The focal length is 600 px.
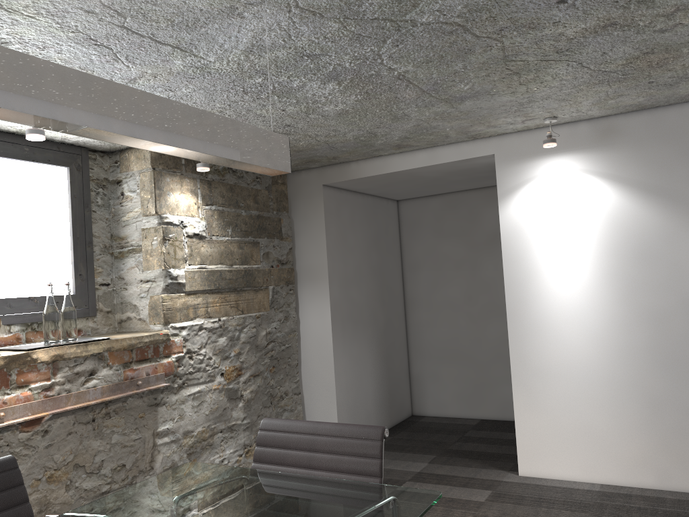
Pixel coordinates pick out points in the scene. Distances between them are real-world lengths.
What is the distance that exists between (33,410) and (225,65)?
1701 mm

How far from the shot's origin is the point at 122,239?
3521mm

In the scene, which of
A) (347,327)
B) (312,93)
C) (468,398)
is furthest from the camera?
(468,398)

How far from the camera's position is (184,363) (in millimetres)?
3452

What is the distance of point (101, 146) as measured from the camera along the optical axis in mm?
3430

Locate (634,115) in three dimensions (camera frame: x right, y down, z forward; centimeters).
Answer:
(167, -82, 342)

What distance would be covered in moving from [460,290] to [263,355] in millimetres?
2040

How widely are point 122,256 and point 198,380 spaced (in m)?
0.86

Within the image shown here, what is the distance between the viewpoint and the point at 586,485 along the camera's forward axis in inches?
138

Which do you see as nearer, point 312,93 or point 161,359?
point 312,93

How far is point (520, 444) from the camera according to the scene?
12.2ft

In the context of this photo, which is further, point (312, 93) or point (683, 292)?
point (683, 292)

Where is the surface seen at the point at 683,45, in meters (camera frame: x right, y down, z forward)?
(1.38, -0.86, 2.42)

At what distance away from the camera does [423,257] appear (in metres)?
5.50

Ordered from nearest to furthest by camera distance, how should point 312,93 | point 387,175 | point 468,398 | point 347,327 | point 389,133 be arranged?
point 312,93 → point 389,133 → point 387,175 → point 347,327 → point 468,398

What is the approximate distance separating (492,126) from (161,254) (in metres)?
2.08

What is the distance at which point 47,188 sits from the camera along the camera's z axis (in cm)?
322

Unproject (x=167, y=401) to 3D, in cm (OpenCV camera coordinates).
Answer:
(-99, 80, 333)

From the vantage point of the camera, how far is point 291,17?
76.6 inches

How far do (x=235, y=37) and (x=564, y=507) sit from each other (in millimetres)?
2843

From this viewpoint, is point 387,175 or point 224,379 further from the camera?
point 387,175

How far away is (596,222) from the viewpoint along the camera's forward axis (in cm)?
352

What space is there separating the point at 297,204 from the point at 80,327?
6.05 ft
